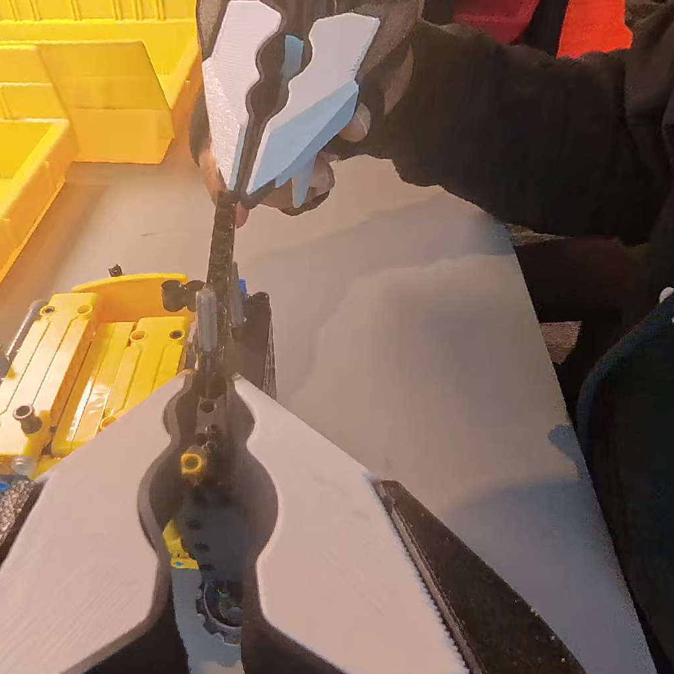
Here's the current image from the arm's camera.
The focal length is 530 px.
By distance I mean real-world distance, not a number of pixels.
Euclidean distance pixel (x=252, y=597) to pixel (x=267, y=228) = 15.8 inches
depth of pixel (x=31, y=80) = 16.8 inches
pixel (x=267, y=228) z distance from camera = 17.7 inches
